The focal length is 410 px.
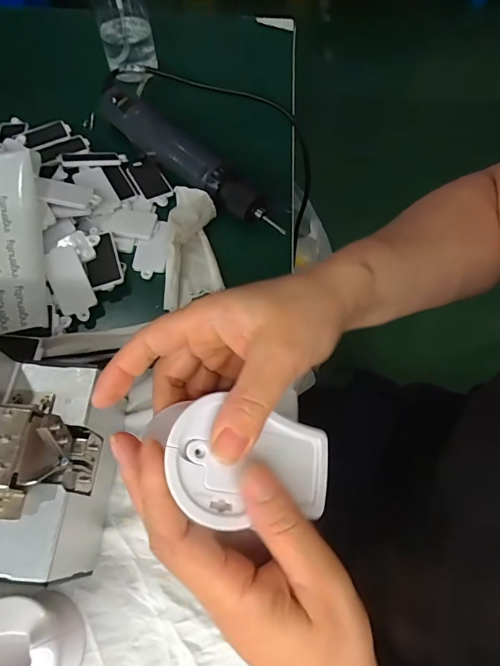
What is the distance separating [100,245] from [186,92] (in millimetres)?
243

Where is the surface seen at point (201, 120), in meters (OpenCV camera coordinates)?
(-0.061, -0.263, 0.505)

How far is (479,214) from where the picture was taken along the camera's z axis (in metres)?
0.30

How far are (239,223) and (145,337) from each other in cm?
22.8

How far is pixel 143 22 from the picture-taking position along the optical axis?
49.3 cm

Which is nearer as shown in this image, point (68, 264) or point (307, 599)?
point (307, 599)

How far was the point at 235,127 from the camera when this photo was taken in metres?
0.50

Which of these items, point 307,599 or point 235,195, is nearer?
point 307,599

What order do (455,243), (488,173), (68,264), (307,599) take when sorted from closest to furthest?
(307,599) → (455,243) → (488,173) → (68,264)

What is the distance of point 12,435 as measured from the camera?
227 mm

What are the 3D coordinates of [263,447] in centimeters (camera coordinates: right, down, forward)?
(0.7, 6.0, 21.2)

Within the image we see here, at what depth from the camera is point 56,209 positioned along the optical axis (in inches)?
15.04

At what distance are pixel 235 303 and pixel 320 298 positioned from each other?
1.86 inches

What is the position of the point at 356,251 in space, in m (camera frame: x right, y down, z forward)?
(0.068, -0.052, 0.258)

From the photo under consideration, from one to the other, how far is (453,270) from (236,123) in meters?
0.34

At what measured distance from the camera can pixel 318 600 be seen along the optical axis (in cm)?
17.4

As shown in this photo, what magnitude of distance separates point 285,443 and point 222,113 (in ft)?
1.42

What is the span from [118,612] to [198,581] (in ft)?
0.48

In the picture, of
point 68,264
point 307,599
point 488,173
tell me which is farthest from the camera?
point 68,264

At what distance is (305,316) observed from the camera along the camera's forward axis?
21.6 centimetres

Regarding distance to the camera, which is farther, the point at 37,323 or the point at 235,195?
the point at 235,195

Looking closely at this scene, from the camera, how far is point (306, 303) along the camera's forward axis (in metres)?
0.22

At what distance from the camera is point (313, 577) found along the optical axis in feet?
0.58
